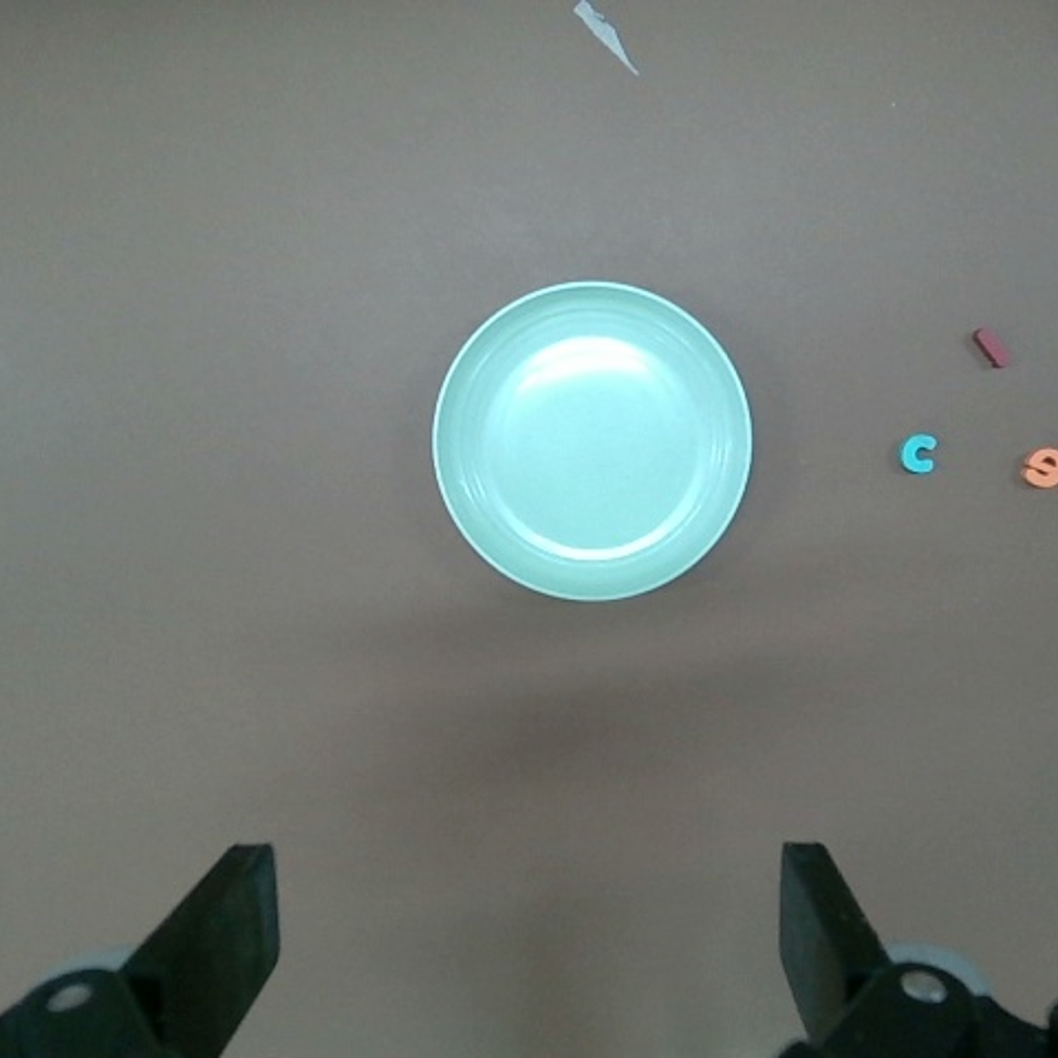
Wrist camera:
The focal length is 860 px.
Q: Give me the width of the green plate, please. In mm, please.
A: Approximately 197 mm.
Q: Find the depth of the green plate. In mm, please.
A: Approximately 549 mm.
